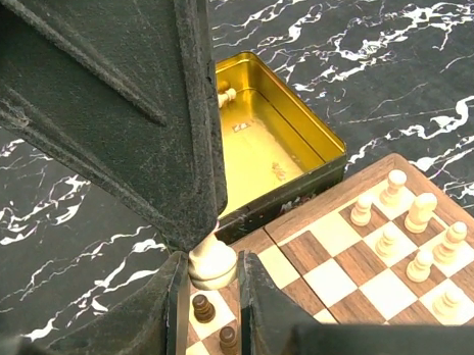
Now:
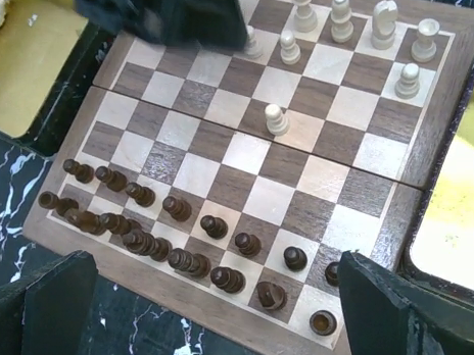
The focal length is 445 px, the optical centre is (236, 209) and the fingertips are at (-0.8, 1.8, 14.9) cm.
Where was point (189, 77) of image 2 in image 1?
[363, 287]
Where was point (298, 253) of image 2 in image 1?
out of view
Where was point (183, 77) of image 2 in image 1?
[357, 284]
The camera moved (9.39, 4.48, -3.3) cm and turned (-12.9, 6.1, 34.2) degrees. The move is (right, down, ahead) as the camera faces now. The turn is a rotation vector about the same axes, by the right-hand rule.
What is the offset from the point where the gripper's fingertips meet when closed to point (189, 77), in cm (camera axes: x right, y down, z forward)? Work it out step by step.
Same point in image 1: (363, 287)
Lens distortion: small
Without the rotation = (363, 287) rotated by (12.9, -6.1, -34.2) degrees = (308, 122)
Disparity in x = 308 - 189 = 119 px
Pixels from centre = 308 - 236 = 72 px
Depth = (focal length * move right - pixels from centre * move ahead) / disparity = (445 * 9.39 - 72 * (-3.3)) / 119 = (4178.55 - (-237.6)) / 119 = 4416.15 / 119 = 37.1 cm
Right of the camera = (x - centre x) * depth / focal length = (189 - 236) * 37.1 / 445 = -3.9 cm
Down from the camera = (y - centre y) * depth / focal length = (77 - 209) * 37.1 / 445 = -11.0 cm
From the fingertips = (right, down, depth) - fingertips = (-3.9, -11.0, 37.1) - (-0.8, 1.8, 14.9) = (-3.1, -12.8, 22.2) cm
Would the fingertips close on that exact spot? no
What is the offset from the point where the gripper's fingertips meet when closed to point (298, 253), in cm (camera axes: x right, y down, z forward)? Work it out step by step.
Same point in image 1: out of view, so can't triangulate
Depth by eye ≈ 28.8 cm
Right of the camera = (x - centre x) * depth / focal length = (298 - 236) * 28.8 / 445 = 4.0 cm
Down from the camera = (y - centre y) * depth / focal length = (253 - 209) * 28.8 / 445 = 2.8 cm
From the fingertips = (right, down, depth) - fingertips = (4.0, 2.8, 28.8) - (-0.8, 1.8, 14.9) = (4.8, 1.0, 13.9) cm
Would the fingertips close on that exact spot? no
